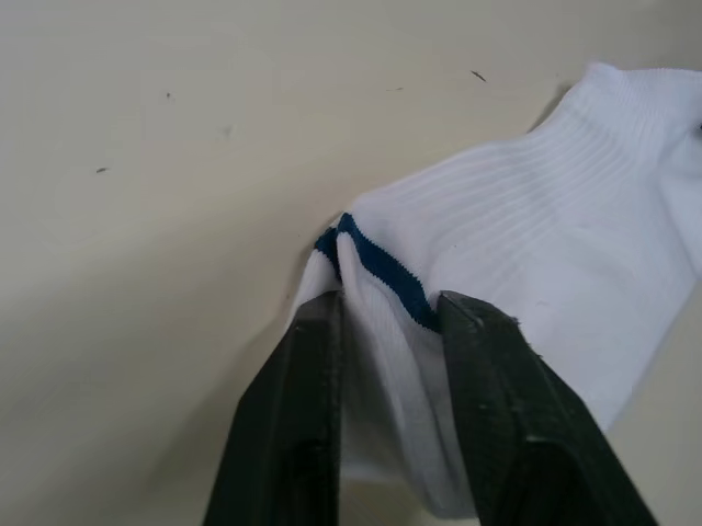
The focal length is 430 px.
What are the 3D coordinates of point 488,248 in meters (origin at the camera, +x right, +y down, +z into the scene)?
(0.038, -0.004, 0.122)

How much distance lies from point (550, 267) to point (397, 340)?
6.1cm

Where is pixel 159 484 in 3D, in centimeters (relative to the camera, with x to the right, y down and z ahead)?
(-3.4, 3.9, 7.6)

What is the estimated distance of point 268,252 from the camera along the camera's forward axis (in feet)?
0.332

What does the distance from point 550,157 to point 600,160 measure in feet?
0.082

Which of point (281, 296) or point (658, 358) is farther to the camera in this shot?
point (658, 358)

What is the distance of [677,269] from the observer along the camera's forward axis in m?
0.150

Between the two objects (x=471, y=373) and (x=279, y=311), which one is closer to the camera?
(x=471, y=373)

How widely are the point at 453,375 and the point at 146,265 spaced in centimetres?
6.6

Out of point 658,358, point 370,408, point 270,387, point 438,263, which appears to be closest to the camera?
point 270,387

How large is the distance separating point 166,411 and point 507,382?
61 millimetres

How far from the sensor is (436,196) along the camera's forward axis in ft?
0.398

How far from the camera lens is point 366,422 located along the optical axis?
0.089 m

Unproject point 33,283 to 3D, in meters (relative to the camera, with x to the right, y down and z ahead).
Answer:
(-0.061, 0.004, 0.082)

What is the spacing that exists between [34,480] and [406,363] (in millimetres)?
68

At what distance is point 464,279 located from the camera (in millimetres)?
113

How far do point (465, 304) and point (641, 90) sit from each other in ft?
0.531

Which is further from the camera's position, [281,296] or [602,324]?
[602,324]

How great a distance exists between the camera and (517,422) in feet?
0.198

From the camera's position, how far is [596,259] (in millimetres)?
136

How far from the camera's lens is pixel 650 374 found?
5.30 inches

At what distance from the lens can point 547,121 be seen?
0.162 metres

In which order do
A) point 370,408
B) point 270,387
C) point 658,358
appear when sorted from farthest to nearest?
point 658,358
point 370,408
point 270,387
